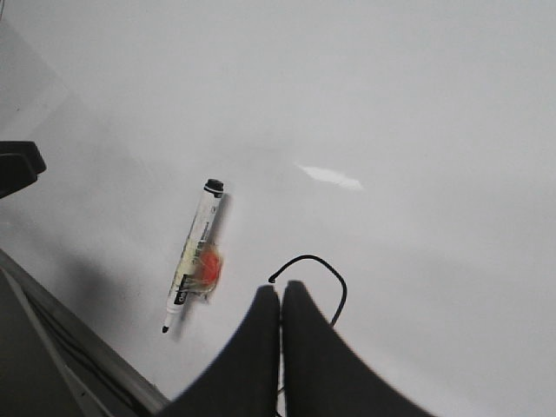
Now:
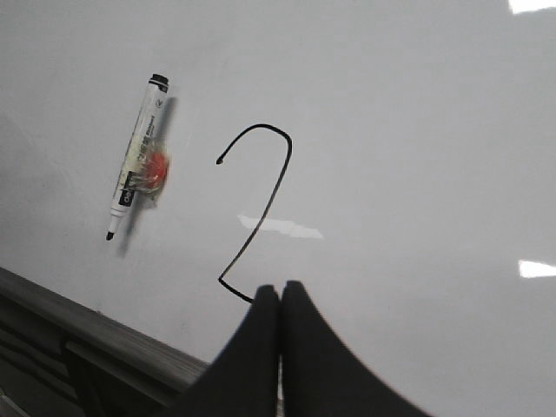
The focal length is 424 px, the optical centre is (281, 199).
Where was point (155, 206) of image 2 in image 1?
[207, 303]
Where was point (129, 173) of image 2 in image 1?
[184, 275]
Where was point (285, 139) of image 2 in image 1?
[339, 280]
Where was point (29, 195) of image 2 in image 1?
[90, 246]
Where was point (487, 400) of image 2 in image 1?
out of view
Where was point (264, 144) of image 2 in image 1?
[317, 277]
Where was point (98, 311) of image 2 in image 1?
[154, 385]
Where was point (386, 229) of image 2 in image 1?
out of view
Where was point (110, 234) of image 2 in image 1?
[165, 328]
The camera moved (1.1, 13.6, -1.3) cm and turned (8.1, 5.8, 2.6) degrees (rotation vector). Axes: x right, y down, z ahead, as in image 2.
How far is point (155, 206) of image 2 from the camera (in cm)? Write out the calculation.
In image 1: (207, 303)
Lens distortion: small
Corrected for the turn = (207, 303) rotated by (-8.1, -5.8, -2.6) degrees = (164, 377)
Disparity in y = 377 - 206 = 171 px
Pixels from centre = 377 - 199 = 178 px
Depth = (focal length * move down - pixels from centre * move ahead) / disparity = (424 * 13.6 - 178 * (-1.3)) / 171 = (5766.4 - (-231.4)) / 171 = 5997.8 / 171 = 35.1 cm
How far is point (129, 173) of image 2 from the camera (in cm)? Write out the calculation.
In image 1: (184, 275)
Lens distortion: small
Corrected for the turn = (184, 275) rotated by (-8.1, -5.8, -2.6) degrees = (138, 348)
Disparity in y = 348 - 173 = 175 px
Pixels from centre = 348 - 199 = 149 px
Depth = (focal length * move down - pixels from centre * move ahead) / disparity = (424 * 13.6 - 149 * (-1.3)) / 175 = (5766.4 - (-193.7)) / 175 = 5960.1 / 175 = 34.1 cm
